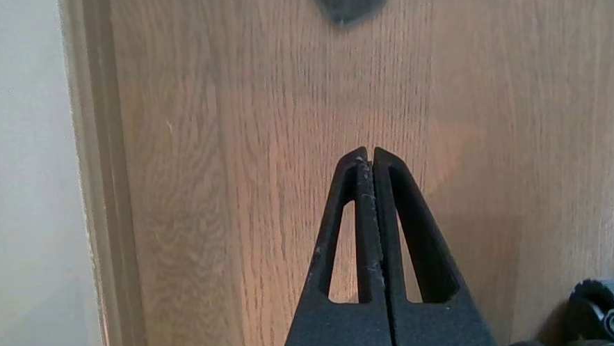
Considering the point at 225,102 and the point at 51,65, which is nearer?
the point at 51,65

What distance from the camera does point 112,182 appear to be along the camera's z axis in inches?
21.24

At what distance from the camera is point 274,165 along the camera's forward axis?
56.6 cm

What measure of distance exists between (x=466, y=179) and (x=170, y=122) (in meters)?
0.370

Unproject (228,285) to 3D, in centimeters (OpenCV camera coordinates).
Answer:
(-10.4, 14.9, 60.0)

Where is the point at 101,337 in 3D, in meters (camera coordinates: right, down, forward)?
(-0.243, 0.196, 0.541)

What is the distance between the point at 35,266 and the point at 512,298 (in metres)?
0.554

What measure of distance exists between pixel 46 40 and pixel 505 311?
614mm

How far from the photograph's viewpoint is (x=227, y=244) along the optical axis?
0.589 meters

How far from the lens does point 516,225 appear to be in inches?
22.26

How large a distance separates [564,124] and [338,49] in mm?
290

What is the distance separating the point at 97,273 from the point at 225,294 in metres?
0.160

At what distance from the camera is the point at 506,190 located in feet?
1.829

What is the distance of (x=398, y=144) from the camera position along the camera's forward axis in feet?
1.820

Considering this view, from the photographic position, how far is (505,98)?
536mm

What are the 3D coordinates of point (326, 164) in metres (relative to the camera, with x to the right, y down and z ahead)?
(0.024, -0.009, 0.563)

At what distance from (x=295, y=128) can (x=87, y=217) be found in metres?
0.254

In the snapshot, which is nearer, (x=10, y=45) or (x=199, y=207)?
(x=10, y=45)

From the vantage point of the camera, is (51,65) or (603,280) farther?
(603,280)

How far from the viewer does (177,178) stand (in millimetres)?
573

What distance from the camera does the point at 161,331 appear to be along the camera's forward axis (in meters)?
0.616
